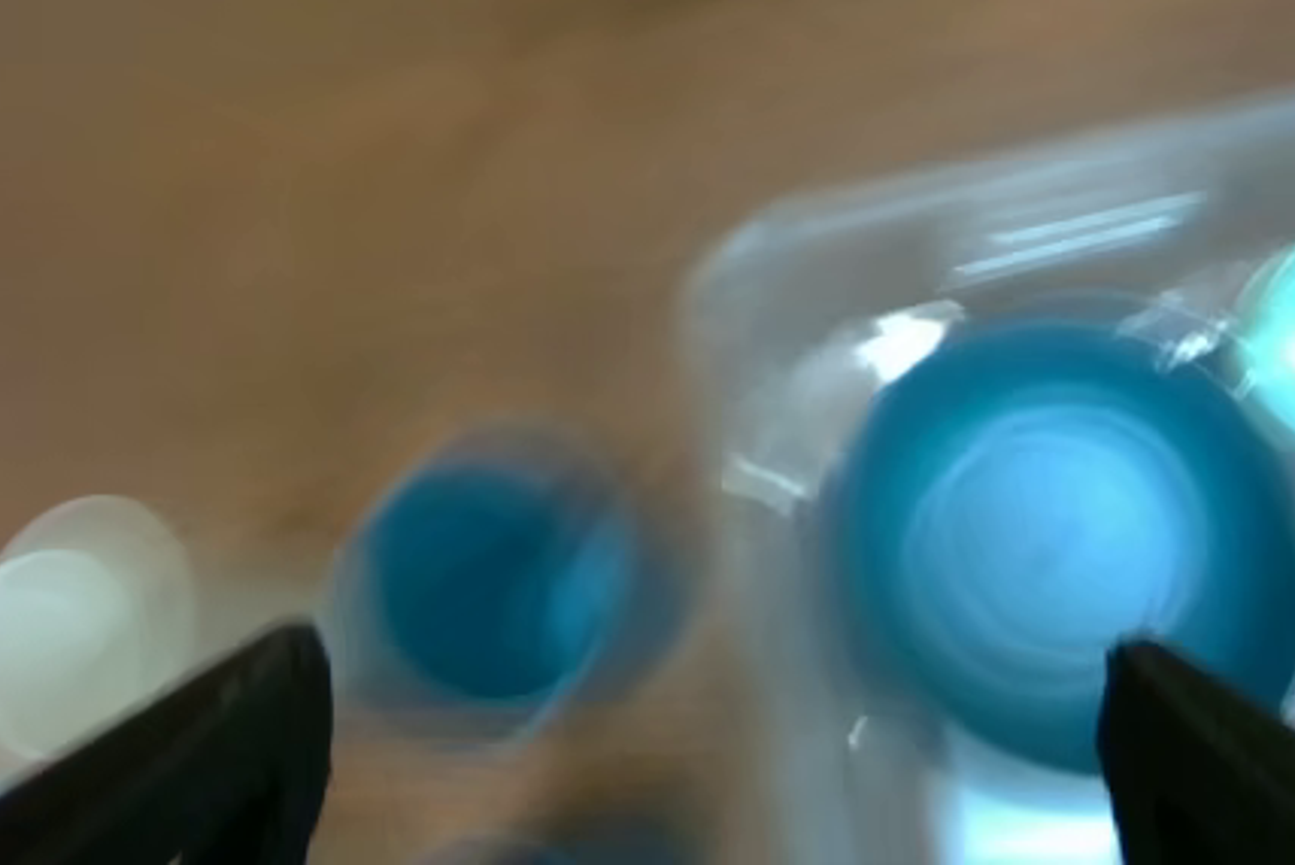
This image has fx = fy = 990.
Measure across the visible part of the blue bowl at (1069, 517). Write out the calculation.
Physical size ≈ 16.3 cm
Edges: (853, 618), (1280, 461)
Size in the image = √((1280 − 853)² + (618 − 461)²) = 455 px
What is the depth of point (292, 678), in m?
0.085
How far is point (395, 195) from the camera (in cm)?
55.9
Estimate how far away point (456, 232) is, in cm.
54.4
